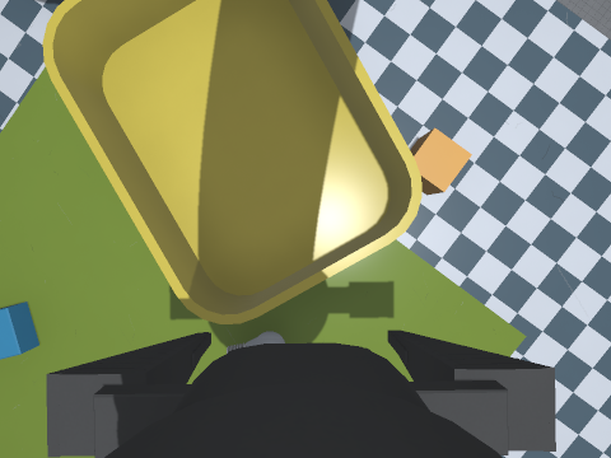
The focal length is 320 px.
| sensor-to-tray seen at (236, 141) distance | 0.222 m |
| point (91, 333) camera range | 0.230 m |
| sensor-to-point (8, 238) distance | 0.227 m |
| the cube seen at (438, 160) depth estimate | 0.201 m |
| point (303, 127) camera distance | 0.222 m |
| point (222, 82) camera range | 0.220 m |
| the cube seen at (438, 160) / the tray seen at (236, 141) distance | 0.134 m |
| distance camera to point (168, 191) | 0.223 m |
